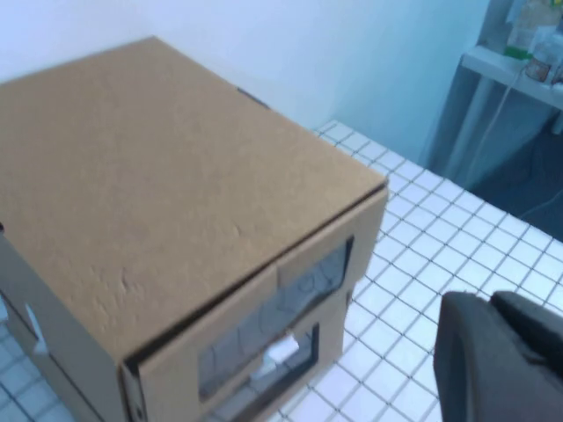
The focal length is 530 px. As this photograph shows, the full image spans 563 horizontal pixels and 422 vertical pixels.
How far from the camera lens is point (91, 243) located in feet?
1.28

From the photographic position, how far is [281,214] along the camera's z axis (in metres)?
0.43

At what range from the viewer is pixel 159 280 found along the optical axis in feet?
1.22

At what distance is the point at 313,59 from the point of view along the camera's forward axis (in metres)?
0.87

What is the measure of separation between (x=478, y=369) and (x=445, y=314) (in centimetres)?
2.8

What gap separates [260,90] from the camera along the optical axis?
814 mm

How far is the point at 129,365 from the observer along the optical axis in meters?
0.33

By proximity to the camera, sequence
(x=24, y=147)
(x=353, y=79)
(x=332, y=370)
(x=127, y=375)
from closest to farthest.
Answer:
1. (x=127, y=375)
2. (x=24, y=147)
3. (x=332, y=370)
4. (x=353, y=79)

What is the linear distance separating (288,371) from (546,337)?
1.640ft

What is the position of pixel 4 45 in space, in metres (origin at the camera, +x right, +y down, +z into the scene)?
(-0.268, -0.165, 0.518)

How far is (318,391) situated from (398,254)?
253mm

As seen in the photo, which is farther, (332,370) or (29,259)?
(332,370)

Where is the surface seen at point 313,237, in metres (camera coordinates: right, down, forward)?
(0.024, 0.017, 0.425)

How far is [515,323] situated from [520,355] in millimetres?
13

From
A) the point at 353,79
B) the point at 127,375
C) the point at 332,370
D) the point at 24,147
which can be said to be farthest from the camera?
the point at 353,79

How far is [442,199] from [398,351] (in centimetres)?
31.2

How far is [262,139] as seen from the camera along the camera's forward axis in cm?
49.6

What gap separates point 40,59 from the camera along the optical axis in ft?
1.81

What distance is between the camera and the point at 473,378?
0.277 ft

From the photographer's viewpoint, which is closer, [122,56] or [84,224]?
[84,224]

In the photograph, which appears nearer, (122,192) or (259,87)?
(122,192)

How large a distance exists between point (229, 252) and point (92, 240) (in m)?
0.10

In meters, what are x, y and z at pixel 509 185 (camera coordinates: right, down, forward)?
(0.860, -0.116, 2.049)
